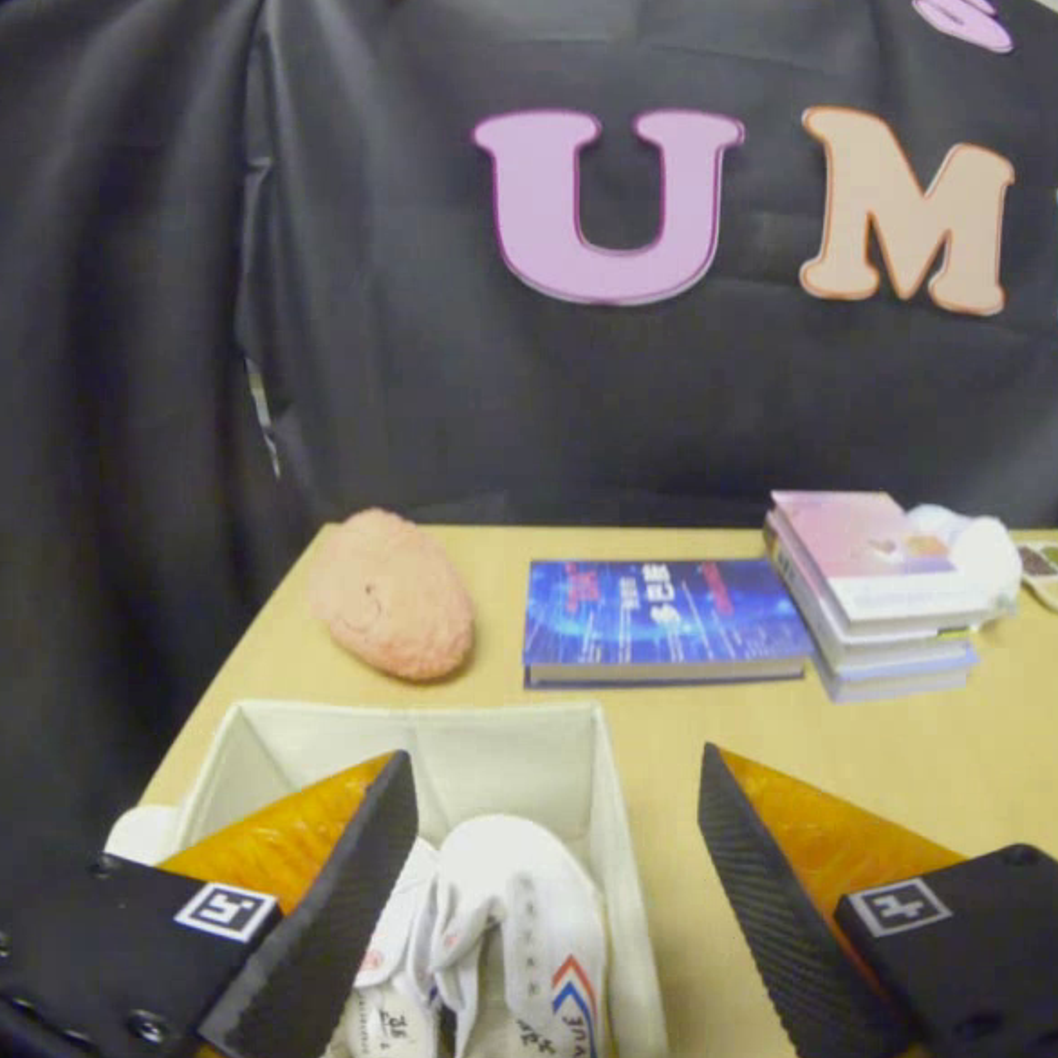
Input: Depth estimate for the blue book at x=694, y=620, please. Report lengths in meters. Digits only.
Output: 0.522
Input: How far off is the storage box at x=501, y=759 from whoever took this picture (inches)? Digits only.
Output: 11.2
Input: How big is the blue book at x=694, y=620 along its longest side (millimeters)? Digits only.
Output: 253
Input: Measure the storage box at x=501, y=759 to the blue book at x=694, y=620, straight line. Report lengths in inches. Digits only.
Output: 11.1
